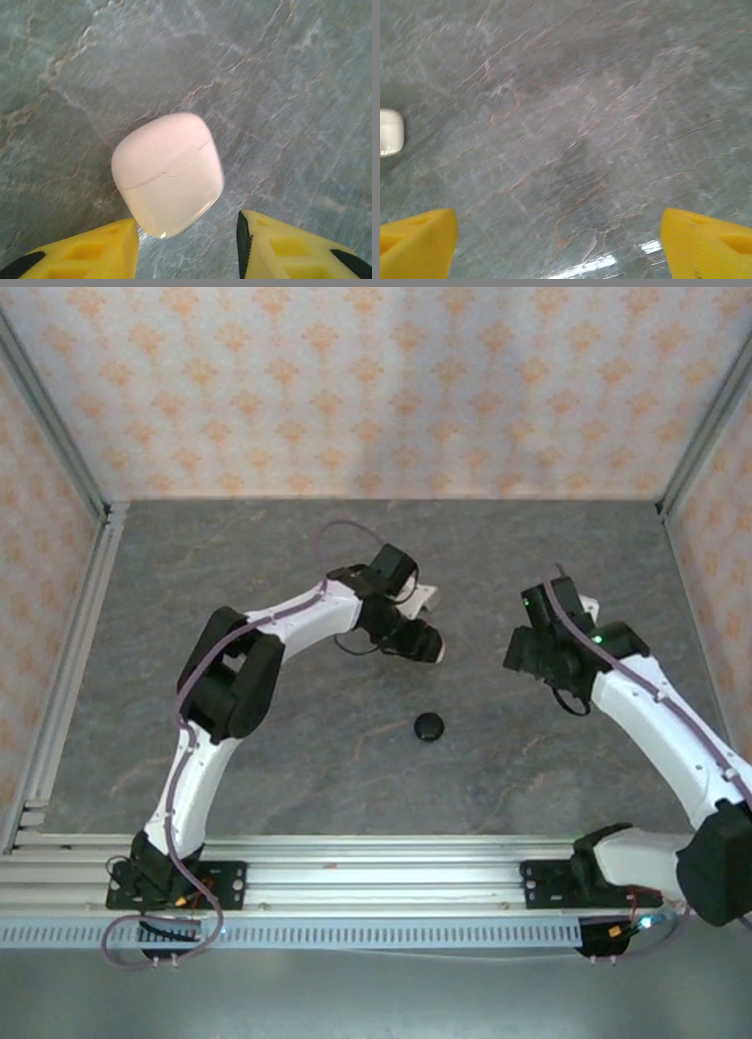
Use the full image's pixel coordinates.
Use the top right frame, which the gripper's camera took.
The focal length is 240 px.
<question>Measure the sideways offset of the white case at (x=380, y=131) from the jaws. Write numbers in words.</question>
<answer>Left one hundred seventy-five millimetres</answer>
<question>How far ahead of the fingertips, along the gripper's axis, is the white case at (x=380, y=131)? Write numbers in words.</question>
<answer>One hundred forty-one millimetres</answer>
